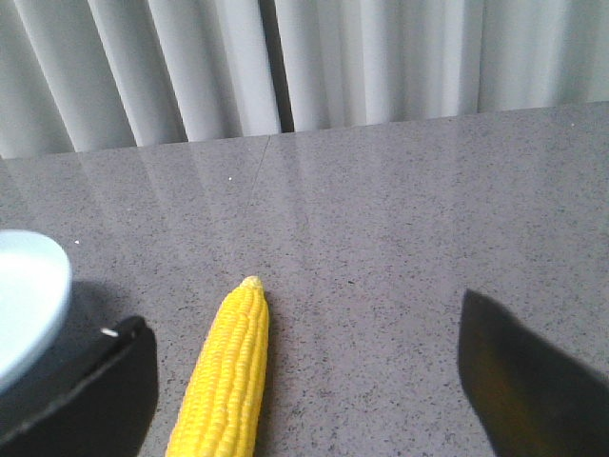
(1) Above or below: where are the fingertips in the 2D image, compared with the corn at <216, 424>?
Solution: Above
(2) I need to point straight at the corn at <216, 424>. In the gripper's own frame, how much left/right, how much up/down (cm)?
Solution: Left 5.2 cm and down 13.4 cm
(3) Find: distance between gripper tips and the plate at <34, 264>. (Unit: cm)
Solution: ~41.8 cm
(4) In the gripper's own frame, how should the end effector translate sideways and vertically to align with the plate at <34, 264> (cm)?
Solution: Left 25.8 cm and down 12.7 cm
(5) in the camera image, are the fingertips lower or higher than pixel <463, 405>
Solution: Higher
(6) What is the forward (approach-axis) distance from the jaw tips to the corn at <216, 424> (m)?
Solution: ~0.113 m
